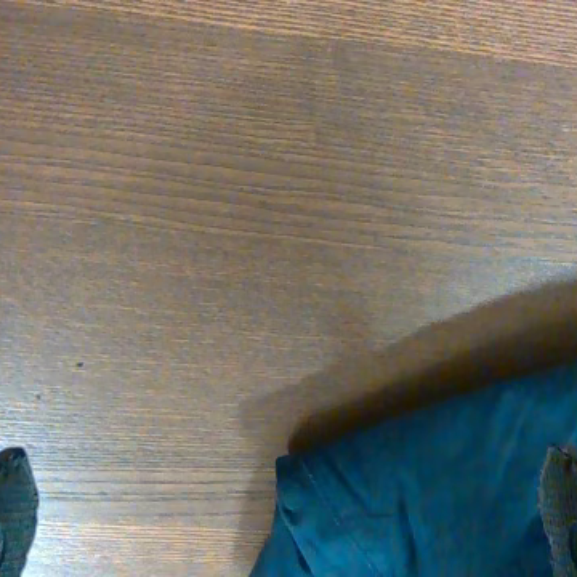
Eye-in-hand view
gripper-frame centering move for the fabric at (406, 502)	61 mm right / 150 mm down
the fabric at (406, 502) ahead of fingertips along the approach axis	127 mm
